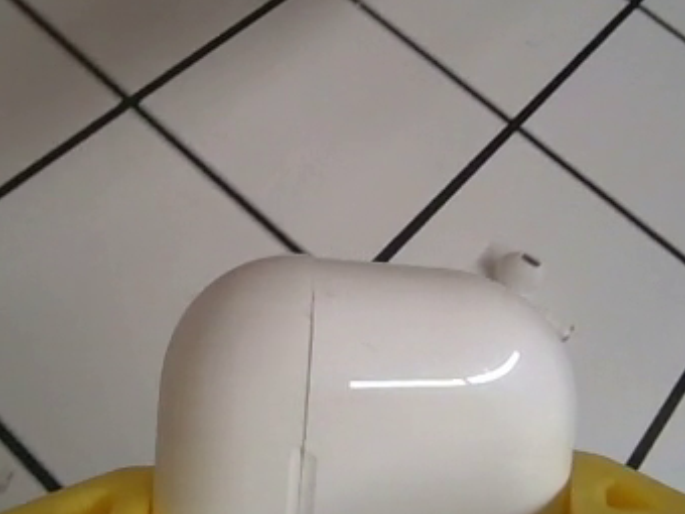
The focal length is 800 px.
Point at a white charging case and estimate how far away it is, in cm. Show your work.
Location: (365, 420)
Edges: (156, 472), (562, 495)
Apparent size = √((562 − 156)² + (495 − 472)²) = 407 px
True size ≈ 4.0 cm
Distance = focal length × true size / apparent size = 800 × 4.0 / 407 = 7.9 cm
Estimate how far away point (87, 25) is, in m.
0.287
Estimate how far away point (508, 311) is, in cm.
8.4
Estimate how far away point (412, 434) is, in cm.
7.6
